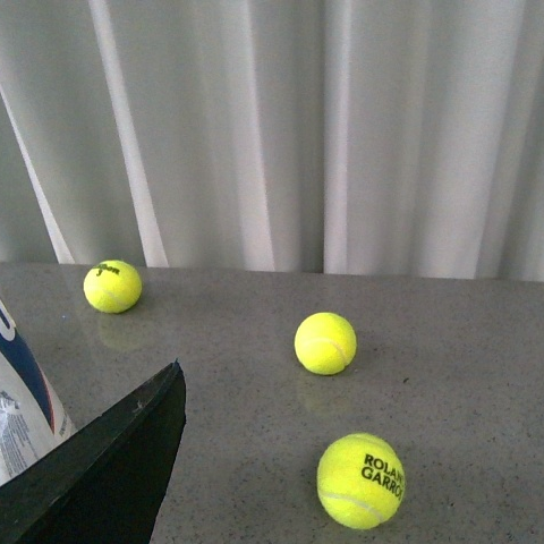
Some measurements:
How far am I from the can seen at 17,422, measured at the fingertips? Give it in cm.

28.6 centimeters

How far am I from the ball seen at 359,475, measured at the fingertips? Give it in cm.

25.8 centimeters

